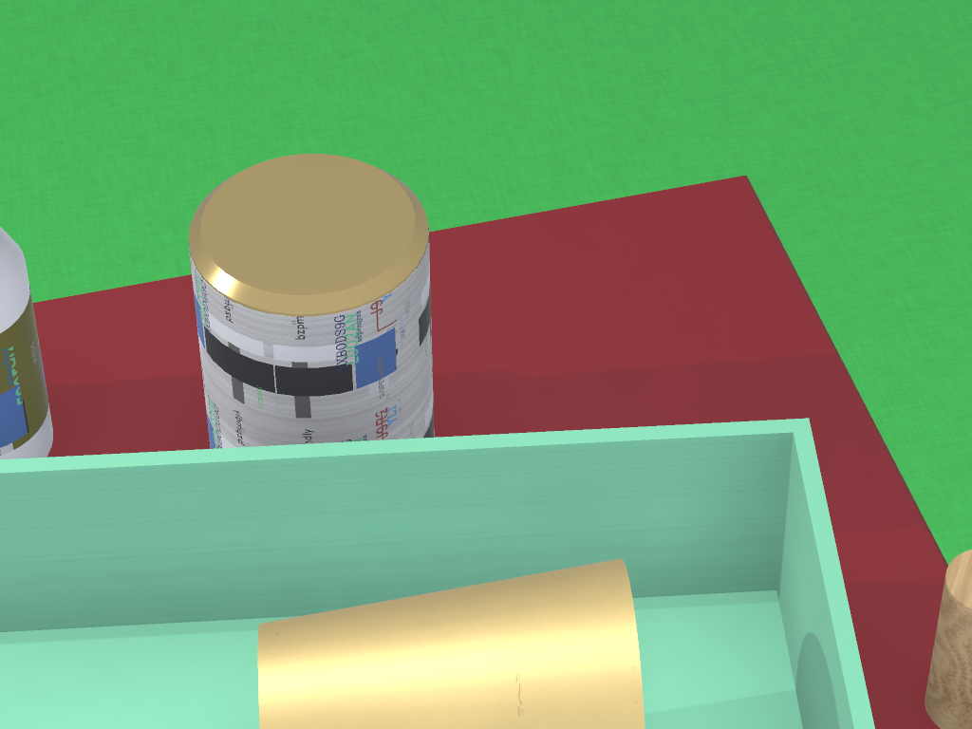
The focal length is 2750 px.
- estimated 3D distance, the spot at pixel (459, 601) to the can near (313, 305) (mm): 107
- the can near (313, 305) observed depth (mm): 820
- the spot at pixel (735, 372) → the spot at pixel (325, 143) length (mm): 1570
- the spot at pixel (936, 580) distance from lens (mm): 884
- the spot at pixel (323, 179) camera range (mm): 858
